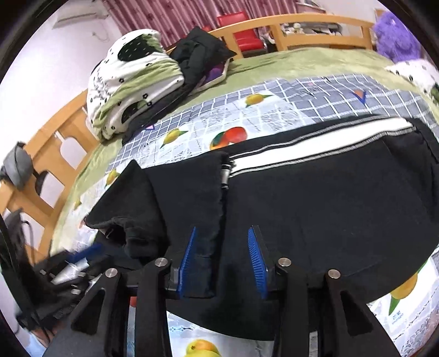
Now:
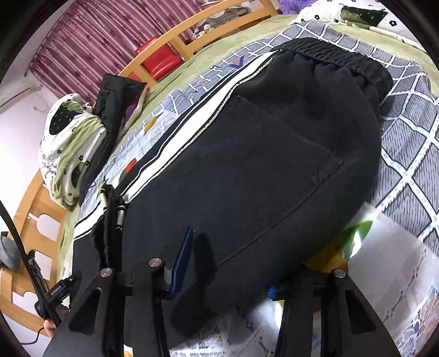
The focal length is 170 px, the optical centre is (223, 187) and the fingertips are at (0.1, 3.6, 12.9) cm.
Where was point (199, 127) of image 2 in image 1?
[346, 145]
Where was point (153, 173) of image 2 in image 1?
[288, 159]
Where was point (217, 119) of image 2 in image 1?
[363, 148]
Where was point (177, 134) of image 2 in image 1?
[321, 137]
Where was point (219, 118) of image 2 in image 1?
[364, 148]
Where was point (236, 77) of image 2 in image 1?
[380, 123]
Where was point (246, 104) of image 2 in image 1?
[387, 152]
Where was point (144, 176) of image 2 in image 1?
[272, 156]
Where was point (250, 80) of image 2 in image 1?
[393, 136]
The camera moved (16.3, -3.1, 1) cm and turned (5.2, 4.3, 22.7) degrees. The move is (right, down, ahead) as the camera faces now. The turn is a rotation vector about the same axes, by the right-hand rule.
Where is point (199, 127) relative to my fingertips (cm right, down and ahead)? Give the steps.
Same point in image 1: (346, 145)
Lens distortion: too large to triangulate
Estimated depth ≈ 20.0 cm
Right of the camera ≈ -2.9 cm
Down from the camera ≈ -7.4 cm
Offset = (right, down, depth) - fingertips = (-2.9, -7.4, 20.0) - (0.1, 3.6, 12.9) = (-3.0, -11.0, 7.1) cm
Between the fingers? no
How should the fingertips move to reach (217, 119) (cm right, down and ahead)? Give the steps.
Same point in image 1: (363, 148)
Lens distortion: too large to triangulate
Estimated depth ≈ 18.3 cm
Right of the camera ≈ -0.6 cm
Down from the camera ≈ -7.7 cm
Offset = (right, down, depth) - fingertips = (-0.6, -7.7, 18.3) - (0.1, 3.6, 12.9) = (-0.7, -11.3, 5.4) cm
Between the fingers? no
